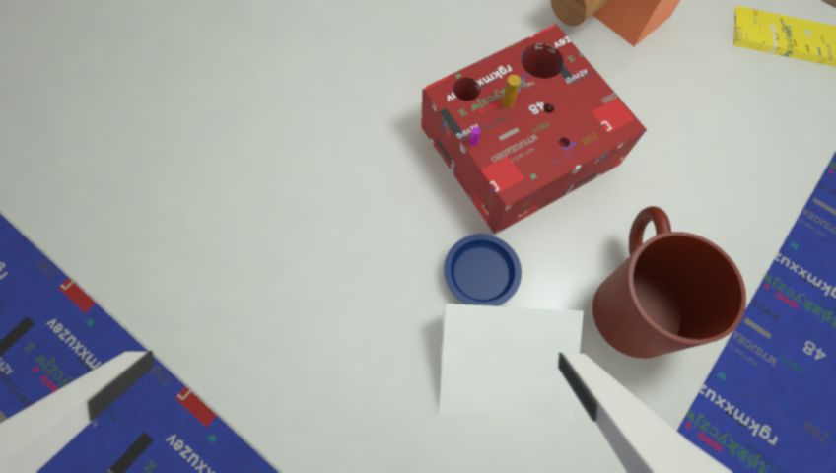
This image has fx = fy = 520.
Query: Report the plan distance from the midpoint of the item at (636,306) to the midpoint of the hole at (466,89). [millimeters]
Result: 204
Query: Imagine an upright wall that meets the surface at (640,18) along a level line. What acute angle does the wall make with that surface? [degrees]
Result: 0
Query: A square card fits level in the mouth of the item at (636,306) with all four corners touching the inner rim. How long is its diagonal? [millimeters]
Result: 66
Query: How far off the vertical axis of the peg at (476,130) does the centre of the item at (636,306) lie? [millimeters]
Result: 168
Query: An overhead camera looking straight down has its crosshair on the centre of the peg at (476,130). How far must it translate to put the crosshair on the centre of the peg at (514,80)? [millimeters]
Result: 43
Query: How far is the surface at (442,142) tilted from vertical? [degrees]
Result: 0
